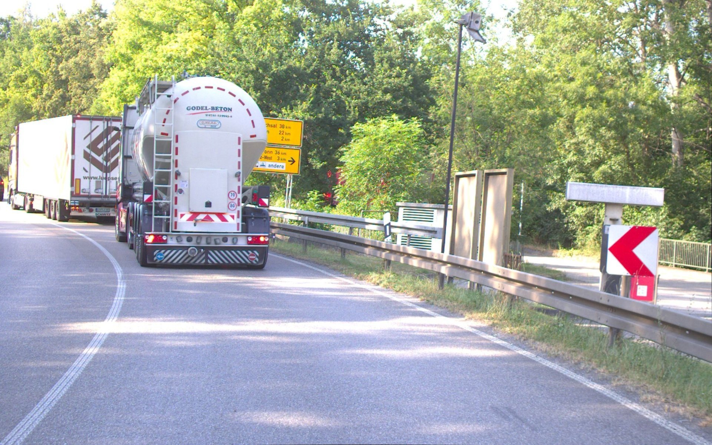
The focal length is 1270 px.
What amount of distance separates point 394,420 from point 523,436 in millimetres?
965

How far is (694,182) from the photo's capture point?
172 ft

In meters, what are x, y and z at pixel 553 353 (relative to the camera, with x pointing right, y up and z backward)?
(1.95, -1.32, -12.41)

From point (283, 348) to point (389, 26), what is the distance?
47113mm

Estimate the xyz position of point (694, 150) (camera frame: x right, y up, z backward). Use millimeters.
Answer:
(16511, 3259, -61497)

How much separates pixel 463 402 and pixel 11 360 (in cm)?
421

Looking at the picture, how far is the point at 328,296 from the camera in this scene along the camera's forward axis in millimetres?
18774

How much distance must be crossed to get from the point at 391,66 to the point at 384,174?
10436 mm

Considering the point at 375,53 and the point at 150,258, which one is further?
the point at 375,53

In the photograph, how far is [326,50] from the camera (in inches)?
2187

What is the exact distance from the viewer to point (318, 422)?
8467mm

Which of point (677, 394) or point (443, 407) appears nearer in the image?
point (443, 407)

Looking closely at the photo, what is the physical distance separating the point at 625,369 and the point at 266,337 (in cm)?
398

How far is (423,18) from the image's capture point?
5813 cm

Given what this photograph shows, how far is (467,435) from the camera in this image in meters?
8.12

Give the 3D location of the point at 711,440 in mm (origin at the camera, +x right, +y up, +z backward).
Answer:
(2295, -1418, -8158)

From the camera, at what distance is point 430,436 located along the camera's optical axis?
8.03m

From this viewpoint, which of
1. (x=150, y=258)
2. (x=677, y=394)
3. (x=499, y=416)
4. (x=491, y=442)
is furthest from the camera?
(x=150, y=258)

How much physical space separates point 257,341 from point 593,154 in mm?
42925

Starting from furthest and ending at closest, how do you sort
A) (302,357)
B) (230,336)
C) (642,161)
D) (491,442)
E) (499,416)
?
(642,161) > (230,336) > (302,357) > (499,416) > (491,442)

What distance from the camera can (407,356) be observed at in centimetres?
1202

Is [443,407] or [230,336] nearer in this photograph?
[443,407]

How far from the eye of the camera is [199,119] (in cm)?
2460
